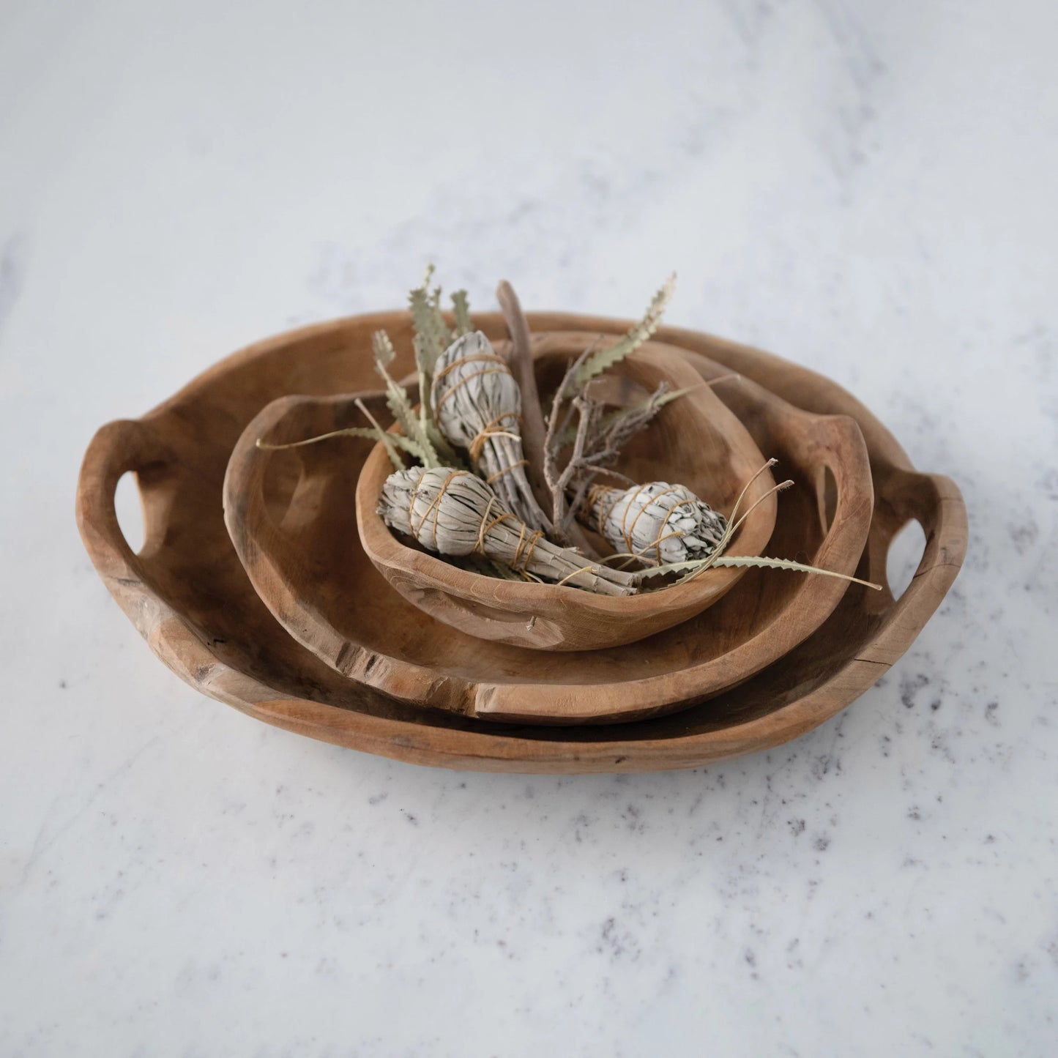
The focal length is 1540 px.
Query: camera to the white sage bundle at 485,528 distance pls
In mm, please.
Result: 801mm
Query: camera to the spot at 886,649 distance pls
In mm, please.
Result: 755mm
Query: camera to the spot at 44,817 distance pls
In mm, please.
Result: 816mm
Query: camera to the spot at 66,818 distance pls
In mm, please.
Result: 815mm
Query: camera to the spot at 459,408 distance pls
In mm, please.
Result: 844mm
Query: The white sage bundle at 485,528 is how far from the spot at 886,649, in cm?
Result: 21.2cm
